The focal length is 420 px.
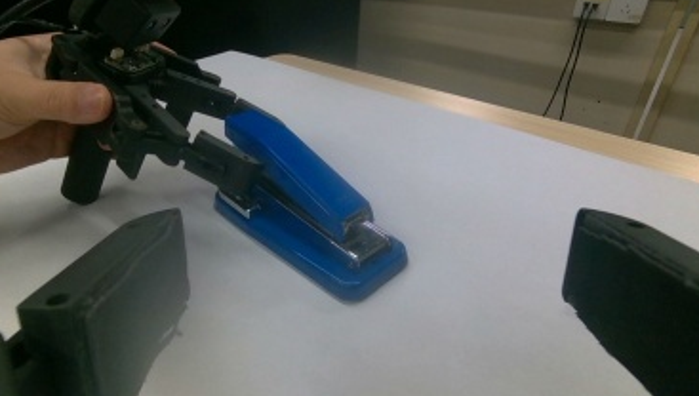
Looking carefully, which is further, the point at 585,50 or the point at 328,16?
the point at 585,50

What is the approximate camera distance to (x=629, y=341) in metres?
0.078

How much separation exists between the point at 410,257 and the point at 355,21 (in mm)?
1197

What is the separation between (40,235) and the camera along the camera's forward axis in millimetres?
251

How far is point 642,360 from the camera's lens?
0.246 ft

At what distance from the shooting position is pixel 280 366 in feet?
0.580

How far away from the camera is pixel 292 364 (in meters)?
0.178

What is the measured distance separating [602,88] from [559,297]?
1318 millimetres

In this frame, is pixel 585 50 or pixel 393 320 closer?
pixel 393 320

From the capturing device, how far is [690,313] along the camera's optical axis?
65 mm

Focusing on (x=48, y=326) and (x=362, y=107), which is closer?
(x=48, y=326)

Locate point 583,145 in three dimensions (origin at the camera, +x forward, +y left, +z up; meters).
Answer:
(0.400, -0.223, 0.050)

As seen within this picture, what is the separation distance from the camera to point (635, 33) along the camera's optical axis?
1.176 meters

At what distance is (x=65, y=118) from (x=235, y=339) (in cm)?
14.7

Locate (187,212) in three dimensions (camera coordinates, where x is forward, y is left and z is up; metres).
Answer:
(0.272, 0.108, -0.010)

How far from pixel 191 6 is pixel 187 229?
2.412ft

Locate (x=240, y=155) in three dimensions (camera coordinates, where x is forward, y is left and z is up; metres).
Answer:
(0.227, 0.060, 0.024)

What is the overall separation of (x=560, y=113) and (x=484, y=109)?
3.476ft

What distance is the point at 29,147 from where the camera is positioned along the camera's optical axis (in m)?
0.248

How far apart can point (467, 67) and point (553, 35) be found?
0.287 meters

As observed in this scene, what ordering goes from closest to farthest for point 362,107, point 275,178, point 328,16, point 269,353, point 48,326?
point 48,326 → point 269,353 → point 275,178 → point 362,107 → point 328,16

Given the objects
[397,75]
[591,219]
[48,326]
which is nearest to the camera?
[48,326]

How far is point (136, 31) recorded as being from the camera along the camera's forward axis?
0.733ft
